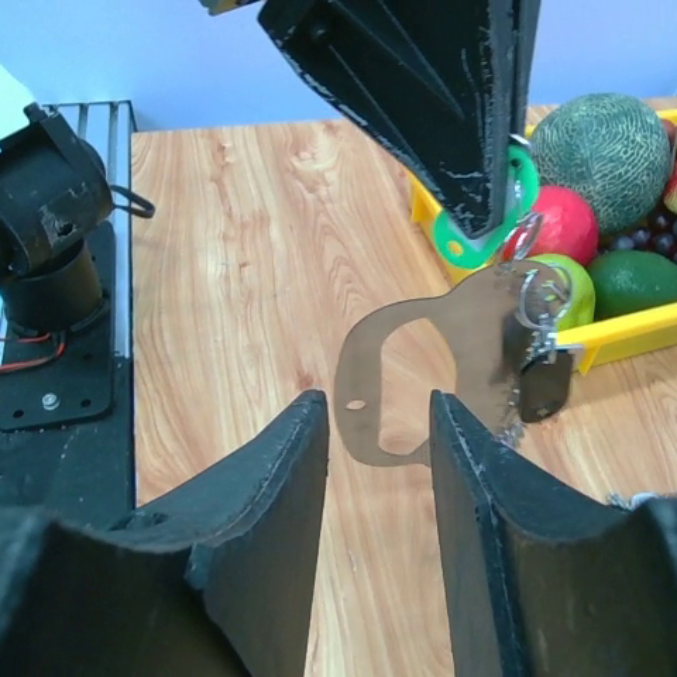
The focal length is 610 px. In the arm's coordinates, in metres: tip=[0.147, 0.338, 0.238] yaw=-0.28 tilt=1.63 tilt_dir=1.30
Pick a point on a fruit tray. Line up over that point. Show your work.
Fruit tray: pixel (612, 339)
Going straight down, the gripper lands at: (333, 663)
Error right in the image ≈ 0.172 m
Error up in the image ≈ 0.186 m
Image right, in the arm's axes = (cos(yaw), sin(yaw)) = (cos(-0.28), sin(-0.28)) = (0.961, -0.276)
Image up, in the arm's axes = (-sin(yaw), cos(yaw)) = (0.276, 0.961)
Move = error right × image right + error up × image up = 0.172 × (0.961, -0.276) + 0.186 × (0.276, 0.961) = (0.217, 0.131) m
New position = tip + move = (0.147, 0.338) + (0.217, 0.131) = (0.364, 0.469) m
Length of the move = √(0.217² + 0.131²) = 0.253 m
Lined up to begin with (within 0.02 m)? 0.253 ≥ 0.02, so no
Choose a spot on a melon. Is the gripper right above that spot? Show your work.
Melon: pixel (600, 140)
Going straight down, the gripper lands at: (333, 663)
Error right in the image ≈ 0.183 m
Error up in the image ≈ 0.345 m
Image right, in the arm's axes = (cos(yaw), sin(yaw)) = (cos(-0.28), sin(-0.28)) = (0.961, -0.276)
Image up, in the arm's axes = (-sin(yaw), cos(yaw)) = (0.276, 0.961)
Move = error right × image right + error up × image up = 0.183 × (0.961, -0.276) + 0.345 × (0.276, 0.961) = (0.271, 0.281) m
New position = tip + move = (0.147, 0.338) + (0.271, 0.281) = (0.418, 0.619) m
Length of the move = √(0.271² + 0.281²) = 0.390 m
Lined up (within 0.02 m)? 0.390 ≥ 0.02, so no
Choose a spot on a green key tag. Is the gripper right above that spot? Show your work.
Green key tag: pixel (467, 253)
Going straight down, the gripper lands at: (333, 663)
Error right in the image ≈ 0.033 m
Error up in the image ≈ 0.064 m
Image right, in the arm's axes = (cos(yaw), sin(yaw)) = (cos(-0.28), sin(-0.28)) = (0.961, -0.276)
Image up, in the arm's axes = (-sin(yaw), cos(yaw)) = (0.276, 0.961)
Move = error right × image right + error up × image up = 0.033 × (0.961, -0.276) + 0.064 × (0.276, 0.961) = (0.049, 0.052) m
New position = tip + move = (0.147, 0.338) + (0.049, 0.052) = (0.196, 0.390) m
Length of the move = √(0.049² + 0.052²) = 0.071 m
Lined up (within 0.02 m)? 0.071 ≥ 0.02, so no
